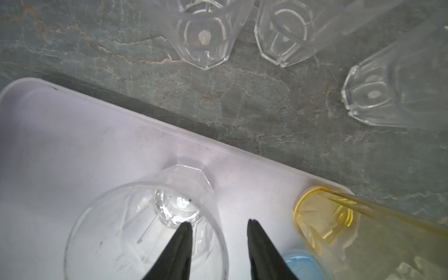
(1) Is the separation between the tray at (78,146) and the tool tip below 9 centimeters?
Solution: No
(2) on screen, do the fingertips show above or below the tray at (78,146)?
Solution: Below
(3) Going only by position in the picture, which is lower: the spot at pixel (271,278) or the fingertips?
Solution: The spot at pixel (271,278)
